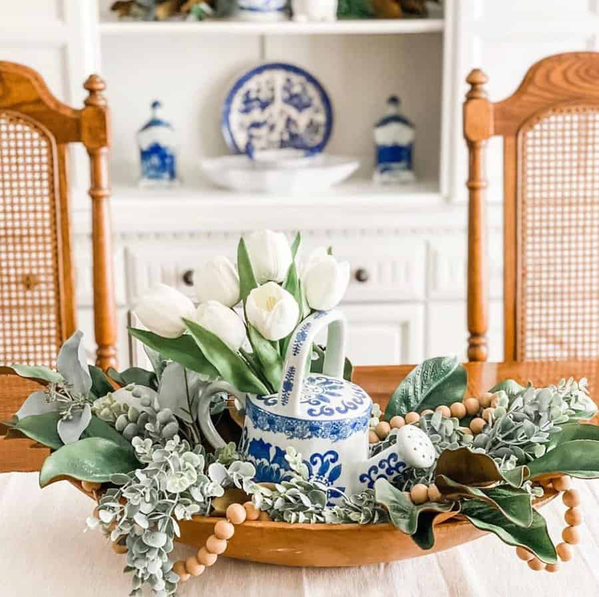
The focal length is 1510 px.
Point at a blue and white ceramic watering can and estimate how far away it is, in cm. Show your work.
Location: (319, 420)
Endpoints: (215, 383), (426, 466)
Size in the image = sqrt((426 - 215)^2 + (466 - 383)^2) = 227 px
Physical size: about 26.7 cm
Distance from the camera = focal length * physical size / size in the image = 1510 * 26.7 / 227 = 177.6 cm
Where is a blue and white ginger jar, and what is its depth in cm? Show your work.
Location: (157, 150)
Endpoints: (156, 101), (158, 186)
Size in the image = sqrt((158 - 156)^2 + (186 - 101)^2) = 85 px
Physical size: about 19.9 cm
Distance from the camera = focal length * physical size / size in the image = 1510 * 19.9 / 85 = 353.5 cm
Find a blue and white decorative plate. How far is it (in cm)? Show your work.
Location: (277, 110)
Endpoints: (222, 113), (331, 109)
Size in the image = sqrt((331 - 222)^2 + (113 - 109)^2) = 109 px
Physical size: about 26.9 cm
Distance from the camera = focal length * physical size / size in the image = 1510 * 26.9 / 109 = 372.7 cm
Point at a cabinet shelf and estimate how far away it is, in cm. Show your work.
Location: (275, 26)
Endpoints: (99, 26), (442, 26)
Size in the image = 442 - 99 = 343 px
Physical size: about 77.4 cm
Distance from the camera = focal length * physical size / size in the image = 1510 * 77.4 / 343 = 340.7 cm
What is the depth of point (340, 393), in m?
1.790
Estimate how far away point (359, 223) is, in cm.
337.0
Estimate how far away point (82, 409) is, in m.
1.795
